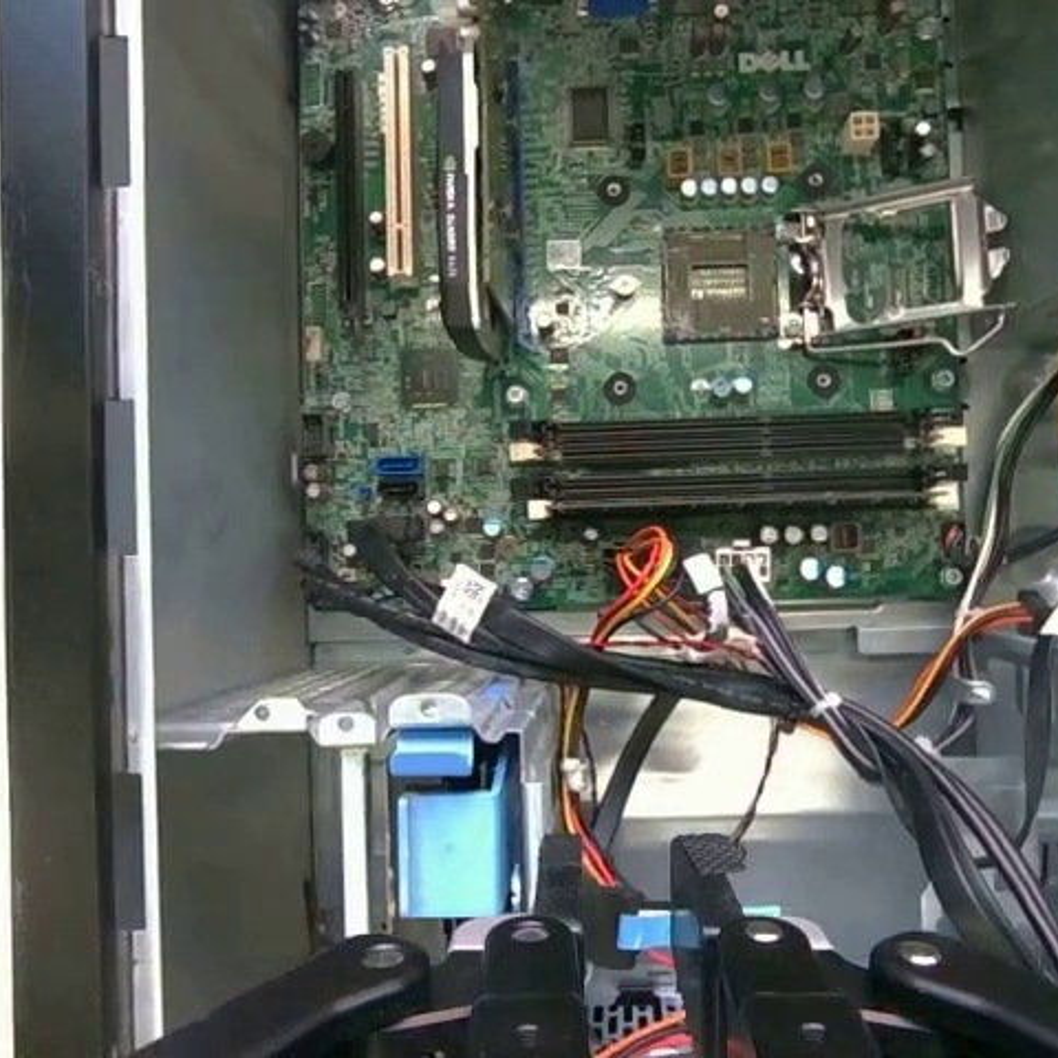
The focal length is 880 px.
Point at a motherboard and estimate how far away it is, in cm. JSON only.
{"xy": [631, 270], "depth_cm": 32.6}
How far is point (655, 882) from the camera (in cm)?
33.8
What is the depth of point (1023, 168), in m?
0.279
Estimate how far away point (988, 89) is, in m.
0.303
